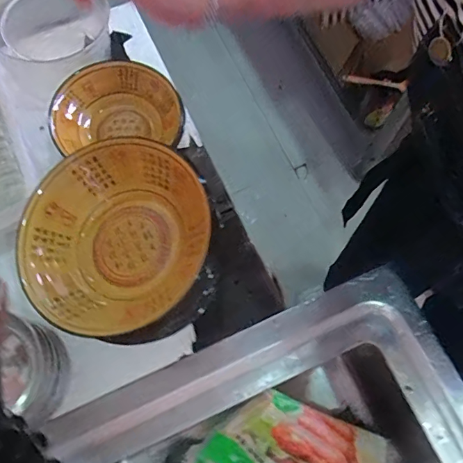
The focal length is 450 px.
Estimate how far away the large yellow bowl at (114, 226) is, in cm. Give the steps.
Endpoints: (113, 138), (113, 336)
True size ≈ 20.4 cm
Apparent size = 336 - 138 = 198 px
Depth = focal length × true size / apparent size = 450 × 20.4 / 198 = 46.4 cm
